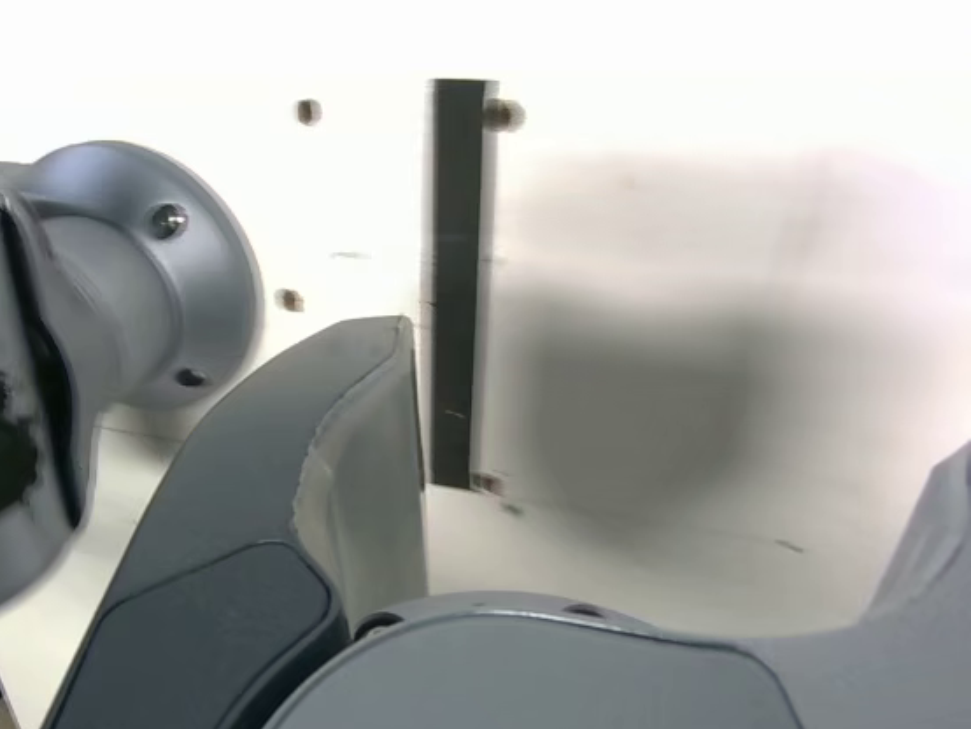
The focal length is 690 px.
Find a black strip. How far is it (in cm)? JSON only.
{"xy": [463, 184], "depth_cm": 21.8}
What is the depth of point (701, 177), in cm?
19.9
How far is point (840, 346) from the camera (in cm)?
21.0
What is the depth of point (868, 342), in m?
0.208
